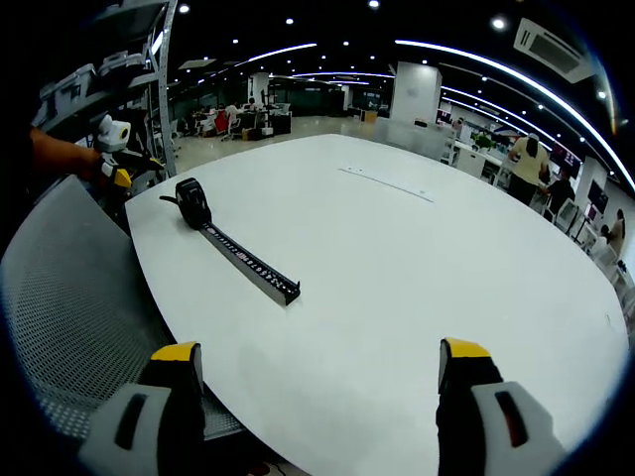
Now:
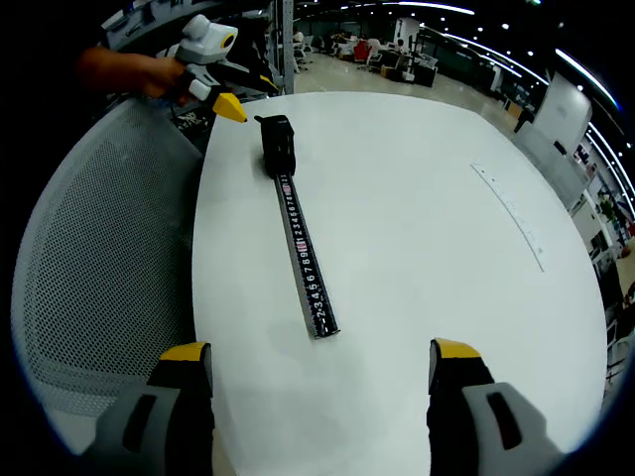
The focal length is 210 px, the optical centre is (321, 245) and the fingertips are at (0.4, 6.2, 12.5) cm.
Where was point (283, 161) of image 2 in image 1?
[200, 215]
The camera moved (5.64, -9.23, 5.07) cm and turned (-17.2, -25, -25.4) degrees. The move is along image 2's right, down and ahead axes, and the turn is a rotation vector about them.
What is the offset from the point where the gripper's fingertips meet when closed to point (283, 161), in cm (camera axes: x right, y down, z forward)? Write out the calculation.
Match in image 1: (200, 215)
Lens distortion: too large to triangulate
Estimated depth ≈ 29.1 cm
Right of the camera ≈ -5.6 cm
Down from the camera ≈ -12.5 cm
Offset = (right, down, depth) - fingertips = (-5.6, -12.5, 29.1) - (0.4, 6.2, 12.5) = (-6.0, -18.7, 16.6) cm
Between the fingers? no
